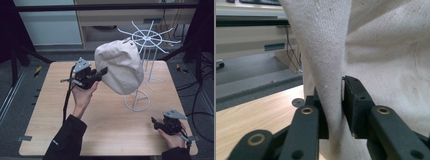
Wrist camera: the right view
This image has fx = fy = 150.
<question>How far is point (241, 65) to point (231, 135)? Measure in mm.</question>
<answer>My estimate is 1674 millimeters.</answer>
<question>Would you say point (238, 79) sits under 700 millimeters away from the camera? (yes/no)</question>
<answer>no</answer>
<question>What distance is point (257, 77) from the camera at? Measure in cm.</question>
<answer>Estimated at 162.4 centimeters.</answer>
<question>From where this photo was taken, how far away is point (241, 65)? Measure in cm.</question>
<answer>About 179.6 centimeters from the camera.</answer>
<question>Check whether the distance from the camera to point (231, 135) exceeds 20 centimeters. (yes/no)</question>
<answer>yes</answer>
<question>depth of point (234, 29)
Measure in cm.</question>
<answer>Roughly 118.0 centimeters from the viewpoint.</answer>
